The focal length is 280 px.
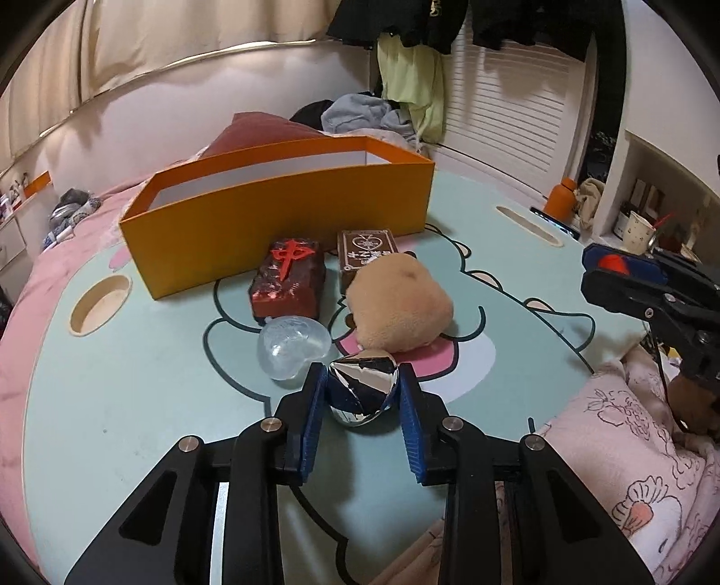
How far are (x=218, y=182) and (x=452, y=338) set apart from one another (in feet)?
0.852

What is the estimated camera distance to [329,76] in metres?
1.074

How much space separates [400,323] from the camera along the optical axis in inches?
4.96

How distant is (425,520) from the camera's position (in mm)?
82

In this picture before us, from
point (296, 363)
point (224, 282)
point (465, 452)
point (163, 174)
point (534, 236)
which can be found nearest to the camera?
point (465, 452)

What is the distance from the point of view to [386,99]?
98.4 cm

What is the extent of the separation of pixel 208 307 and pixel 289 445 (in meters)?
0.130

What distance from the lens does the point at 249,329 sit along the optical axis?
0.154 metres

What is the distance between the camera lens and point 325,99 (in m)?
1.112

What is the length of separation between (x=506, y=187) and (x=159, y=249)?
0.932 meters

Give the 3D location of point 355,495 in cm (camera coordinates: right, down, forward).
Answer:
(-0.1, 7.7, 9.1)

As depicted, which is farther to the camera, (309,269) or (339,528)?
(309,269)

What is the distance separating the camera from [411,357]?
0.470 feet

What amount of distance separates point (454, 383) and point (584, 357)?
4.16 inches

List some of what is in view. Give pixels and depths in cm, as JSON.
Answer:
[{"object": "tan plush", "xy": [398, 310], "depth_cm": 12.7}, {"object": "brown card box", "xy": [367, 249], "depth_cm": 18.1}, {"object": "red mahjong-tile block", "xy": [288, 283], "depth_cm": 14.4}, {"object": "orange box", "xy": [279, 234], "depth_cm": 18.3}]

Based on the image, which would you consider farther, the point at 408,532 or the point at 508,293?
the point at 508,293

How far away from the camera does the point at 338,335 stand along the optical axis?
15.4 cm

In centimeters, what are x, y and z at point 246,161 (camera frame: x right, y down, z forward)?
(-11.4, -14.4, 24.1)
